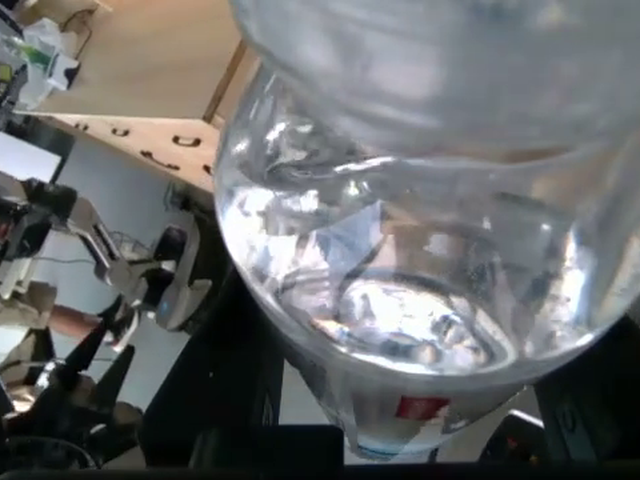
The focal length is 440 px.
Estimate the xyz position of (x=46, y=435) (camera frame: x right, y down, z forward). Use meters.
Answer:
(-0.305, 0.219, 0.515)

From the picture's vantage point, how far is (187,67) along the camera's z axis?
0.98 meters

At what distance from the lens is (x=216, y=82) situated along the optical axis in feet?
2.72

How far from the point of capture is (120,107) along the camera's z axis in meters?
1.25

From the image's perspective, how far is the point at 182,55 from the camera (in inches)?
40.68

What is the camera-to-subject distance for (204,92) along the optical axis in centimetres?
85.5

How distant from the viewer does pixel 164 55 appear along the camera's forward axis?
1.12 metres

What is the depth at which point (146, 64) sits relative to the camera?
1219mm

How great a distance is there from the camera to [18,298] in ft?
7.28

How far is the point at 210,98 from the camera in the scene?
825mm
